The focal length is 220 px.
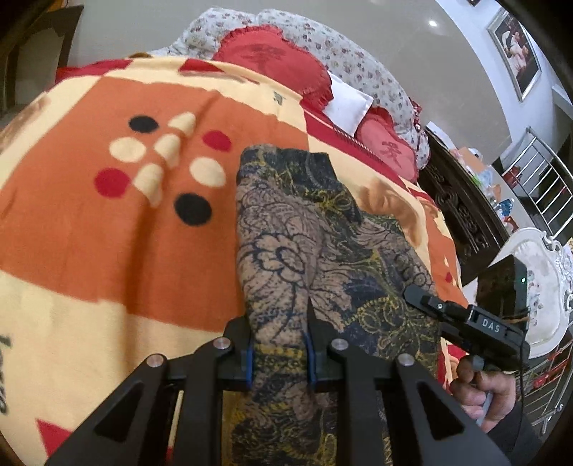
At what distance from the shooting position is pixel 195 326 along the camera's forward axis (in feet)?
0.420

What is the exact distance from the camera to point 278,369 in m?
0.076

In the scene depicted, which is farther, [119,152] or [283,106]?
[283,106]

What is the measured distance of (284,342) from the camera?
0.264ft

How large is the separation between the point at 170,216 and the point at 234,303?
8.2 cm

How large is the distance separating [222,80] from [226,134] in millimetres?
133

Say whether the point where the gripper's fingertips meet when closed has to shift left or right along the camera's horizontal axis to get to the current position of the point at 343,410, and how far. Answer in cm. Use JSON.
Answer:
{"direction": "right", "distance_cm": 1.9}

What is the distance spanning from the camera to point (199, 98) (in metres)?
0.210

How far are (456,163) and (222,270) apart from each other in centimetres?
145.4

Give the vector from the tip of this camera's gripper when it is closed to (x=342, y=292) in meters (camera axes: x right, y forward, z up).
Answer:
(0.045, 0.013, 0.001)

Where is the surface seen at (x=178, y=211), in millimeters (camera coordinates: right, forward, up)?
(-79, 160, 26)

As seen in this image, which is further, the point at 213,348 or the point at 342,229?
the point at 342,229

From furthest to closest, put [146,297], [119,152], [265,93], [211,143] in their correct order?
[265,93] → [211,143] → [119,152] → [146,297]

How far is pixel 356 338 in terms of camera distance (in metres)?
0.131

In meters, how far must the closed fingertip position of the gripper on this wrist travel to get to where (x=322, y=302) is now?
0.029

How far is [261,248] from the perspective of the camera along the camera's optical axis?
104mm

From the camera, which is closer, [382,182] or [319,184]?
[319,184]

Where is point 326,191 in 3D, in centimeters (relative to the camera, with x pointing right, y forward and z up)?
(4.3, 18.8, 4.6)

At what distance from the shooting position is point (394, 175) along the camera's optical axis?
417 mm

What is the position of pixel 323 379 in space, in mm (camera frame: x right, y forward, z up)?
(16, 64, -47)

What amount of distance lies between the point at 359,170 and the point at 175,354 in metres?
0.318

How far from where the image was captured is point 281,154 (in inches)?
7.44

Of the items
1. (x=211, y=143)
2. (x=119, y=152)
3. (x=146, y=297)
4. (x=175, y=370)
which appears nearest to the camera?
(x=175, y=370)

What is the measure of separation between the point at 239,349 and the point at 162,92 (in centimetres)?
28.3

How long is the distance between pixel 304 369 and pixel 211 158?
0.194 meters

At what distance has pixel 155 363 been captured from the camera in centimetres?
6.2

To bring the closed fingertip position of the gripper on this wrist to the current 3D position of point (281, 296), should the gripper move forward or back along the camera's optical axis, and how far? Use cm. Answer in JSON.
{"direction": "back", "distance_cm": 3.9}
